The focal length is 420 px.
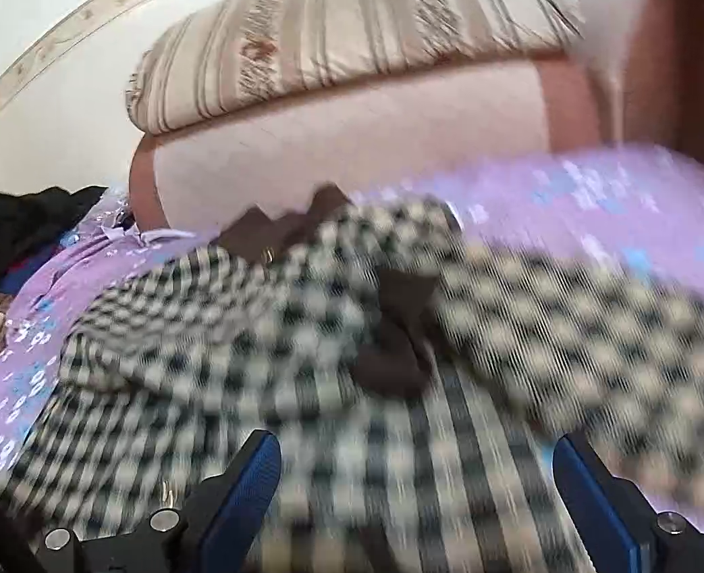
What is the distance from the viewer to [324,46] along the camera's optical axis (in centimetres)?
55.4

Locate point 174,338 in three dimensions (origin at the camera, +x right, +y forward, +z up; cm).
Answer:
(-14.5, 31.4, -3.9)

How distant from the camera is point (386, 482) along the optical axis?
0.619 ft

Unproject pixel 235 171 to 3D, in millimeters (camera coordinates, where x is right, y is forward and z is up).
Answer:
(-194, 643, 188)

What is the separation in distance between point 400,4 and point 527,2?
0.198 metres

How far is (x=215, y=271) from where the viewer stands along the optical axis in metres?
0.450

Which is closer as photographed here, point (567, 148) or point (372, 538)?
point (372, 538)

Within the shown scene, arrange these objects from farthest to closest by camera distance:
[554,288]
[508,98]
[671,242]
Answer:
[508,98]
[671,242]
[554,288]

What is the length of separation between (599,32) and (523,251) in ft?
1.778

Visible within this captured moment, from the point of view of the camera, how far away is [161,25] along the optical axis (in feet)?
2.527

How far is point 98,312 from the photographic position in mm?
425

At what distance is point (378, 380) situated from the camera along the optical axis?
245 mm

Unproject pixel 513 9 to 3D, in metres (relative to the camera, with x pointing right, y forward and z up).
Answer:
(0.226, 0.498, 0.436)

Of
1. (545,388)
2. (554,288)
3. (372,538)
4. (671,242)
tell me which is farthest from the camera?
(671,242)

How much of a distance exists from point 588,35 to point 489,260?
0.561 metres

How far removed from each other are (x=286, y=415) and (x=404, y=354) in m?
0.082

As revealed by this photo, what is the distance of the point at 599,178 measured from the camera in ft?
1.440

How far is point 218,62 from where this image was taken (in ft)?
1.927

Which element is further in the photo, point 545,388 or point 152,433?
point 152,433

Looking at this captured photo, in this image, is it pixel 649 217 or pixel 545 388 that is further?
pixel 649 217

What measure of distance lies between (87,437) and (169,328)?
0.413 feet

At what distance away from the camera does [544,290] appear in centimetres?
24.3

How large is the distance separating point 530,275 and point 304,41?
20.60 inches
